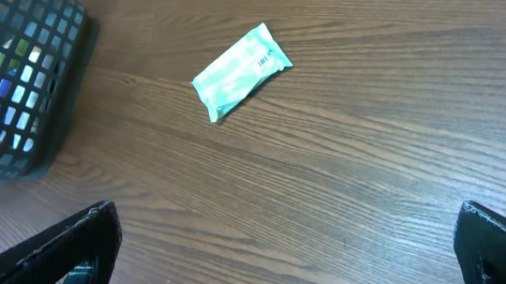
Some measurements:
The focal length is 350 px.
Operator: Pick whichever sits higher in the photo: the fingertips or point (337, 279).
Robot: The fingertips.
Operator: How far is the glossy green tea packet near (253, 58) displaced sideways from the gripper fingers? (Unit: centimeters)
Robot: 4.5 centimeters to the left.
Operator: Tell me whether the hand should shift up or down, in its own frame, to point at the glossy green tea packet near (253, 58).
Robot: Down.
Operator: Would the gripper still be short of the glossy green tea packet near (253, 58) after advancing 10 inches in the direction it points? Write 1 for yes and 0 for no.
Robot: 1
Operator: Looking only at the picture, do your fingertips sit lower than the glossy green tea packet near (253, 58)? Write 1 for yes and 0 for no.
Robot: 1.
